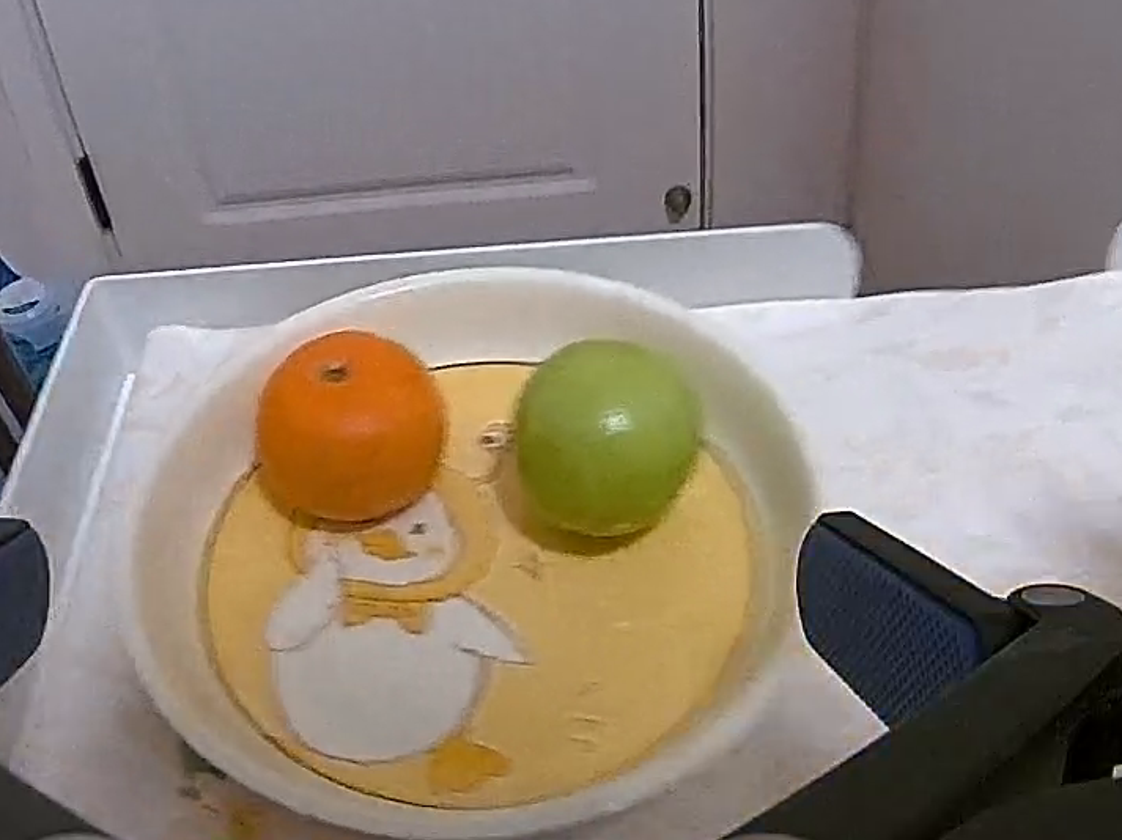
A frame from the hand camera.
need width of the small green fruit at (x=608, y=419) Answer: Maybe 2.0 in.
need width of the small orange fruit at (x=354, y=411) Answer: Maybe 2.2 in.
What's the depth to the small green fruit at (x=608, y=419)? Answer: The camera is 12.3 in from the small green fruit at (x=608, y=419).
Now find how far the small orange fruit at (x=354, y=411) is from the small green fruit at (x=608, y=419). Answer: Around 2.8 in.
